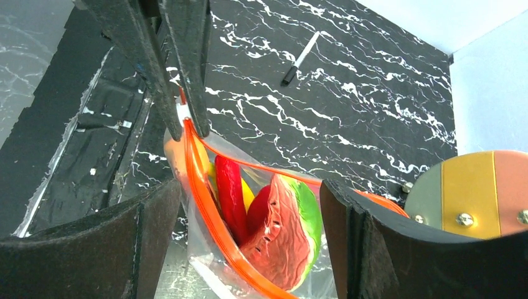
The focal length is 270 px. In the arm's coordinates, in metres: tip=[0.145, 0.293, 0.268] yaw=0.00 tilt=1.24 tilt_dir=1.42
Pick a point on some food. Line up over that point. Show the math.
Food: at (281, 247)
Spot straight below the gripper: (178, 220)
Gap right in the picture: about 0.054 m
Gap up in the picture: about -0.035 m
Picture right, in the arm's axes = (cos(yaw), sin(yaw)) = (cos(0.00), sin(0.00)) = (1.000, 0.000)
Picture up, in the arm's axes = (-sin(yaw), cos(yaw)) = (0.000, 1.000)
Move = gap right * picture right + gap up * picture up = 0.054 * (1.000, 0.000) + (-0.035) * (0.000, 1.000) = (0.054, -0.035) m
Goal = tip + move = (0.145, 0.293) + (0.054, -0.035) = (0.199, 0.258) m
Length of the move = sqrt(0.054^2 + (-0.035)^2) = 0.064 m
Lined up before the move (within 0.02 m)? 0.064 >= 0.02, so no
